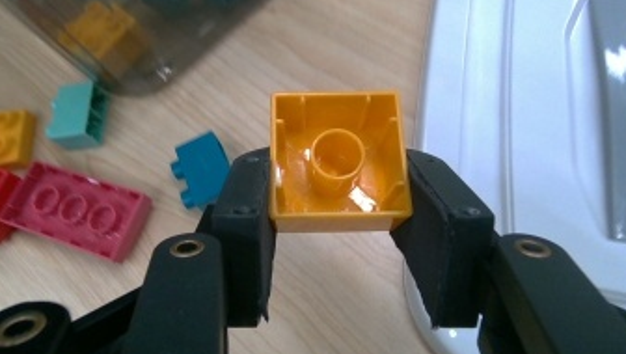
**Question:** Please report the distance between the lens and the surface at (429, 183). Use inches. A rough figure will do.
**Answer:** 3 inches

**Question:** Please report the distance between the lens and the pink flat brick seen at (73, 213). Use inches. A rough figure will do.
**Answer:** 7 inches

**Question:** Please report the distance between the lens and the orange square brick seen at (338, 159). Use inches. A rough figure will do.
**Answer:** 4 inches

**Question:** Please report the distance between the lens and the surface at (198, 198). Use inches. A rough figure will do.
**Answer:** 7 inches

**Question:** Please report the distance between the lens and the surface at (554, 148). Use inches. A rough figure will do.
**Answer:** 7 inches

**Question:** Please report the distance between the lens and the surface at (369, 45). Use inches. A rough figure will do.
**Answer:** 8 inches

